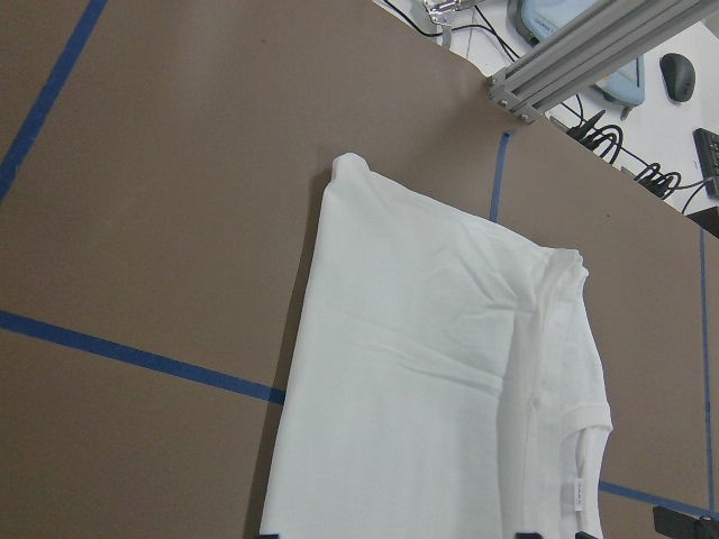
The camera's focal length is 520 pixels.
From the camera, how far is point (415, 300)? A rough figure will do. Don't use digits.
Four hundred sixty-seven millimetres.
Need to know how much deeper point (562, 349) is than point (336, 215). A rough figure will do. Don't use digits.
One hundred nine millimetres.
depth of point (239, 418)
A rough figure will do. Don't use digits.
Three hundred sixty-four millimetres.
